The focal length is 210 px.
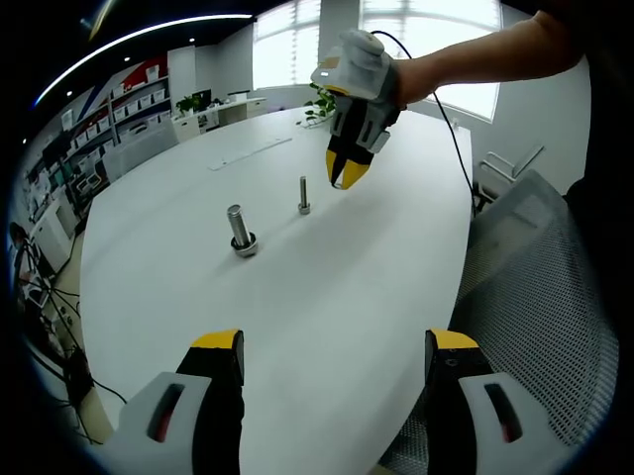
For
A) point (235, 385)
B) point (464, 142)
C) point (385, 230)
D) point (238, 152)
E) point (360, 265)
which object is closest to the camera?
point (235, 385)

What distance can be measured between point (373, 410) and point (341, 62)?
318 mm

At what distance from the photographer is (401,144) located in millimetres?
665

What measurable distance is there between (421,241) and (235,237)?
0.260 meters

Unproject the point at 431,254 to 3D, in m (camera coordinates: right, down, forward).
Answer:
(0.148, 0.018, 0.273)

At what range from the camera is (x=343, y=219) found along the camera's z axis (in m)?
0.324

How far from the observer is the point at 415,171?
488mm

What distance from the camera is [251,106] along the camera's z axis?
2434 mm

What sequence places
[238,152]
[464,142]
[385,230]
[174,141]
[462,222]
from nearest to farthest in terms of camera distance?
[385,230] < [462,222] < [238,152] < [174,141] < [464,142]

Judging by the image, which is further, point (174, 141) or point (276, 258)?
point (174, 141)

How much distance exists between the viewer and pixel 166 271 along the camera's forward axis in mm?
231

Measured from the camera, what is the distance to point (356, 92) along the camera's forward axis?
0.551 ft

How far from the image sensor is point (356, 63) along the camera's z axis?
0.141m

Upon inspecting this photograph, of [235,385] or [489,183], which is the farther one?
[489,183]

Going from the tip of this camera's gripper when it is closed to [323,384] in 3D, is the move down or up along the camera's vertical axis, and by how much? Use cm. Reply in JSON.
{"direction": "down", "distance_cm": 6.6}

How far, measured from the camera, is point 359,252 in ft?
0.894

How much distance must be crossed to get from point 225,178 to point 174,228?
182 mm

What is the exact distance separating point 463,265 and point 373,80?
0.871ft

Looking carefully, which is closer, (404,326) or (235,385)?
(235,385)

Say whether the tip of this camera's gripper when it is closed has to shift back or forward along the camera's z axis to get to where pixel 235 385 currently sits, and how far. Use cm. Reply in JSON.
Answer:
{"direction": "back", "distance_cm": 4.5}

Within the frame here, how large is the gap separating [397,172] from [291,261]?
35.9cm

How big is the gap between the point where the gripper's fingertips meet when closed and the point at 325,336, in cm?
8.0

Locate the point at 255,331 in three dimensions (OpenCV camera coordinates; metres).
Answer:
(-0.072, 0.089, 0.188)

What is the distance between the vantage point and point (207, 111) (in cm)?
207.0

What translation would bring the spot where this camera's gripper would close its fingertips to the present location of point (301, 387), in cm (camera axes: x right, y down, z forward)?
(-2.6, 6.8, 3.5)

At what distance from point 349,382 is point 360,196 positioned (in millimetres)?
306

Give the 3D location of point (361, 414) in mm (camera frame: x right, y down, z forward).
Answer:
(29, 146, 132)
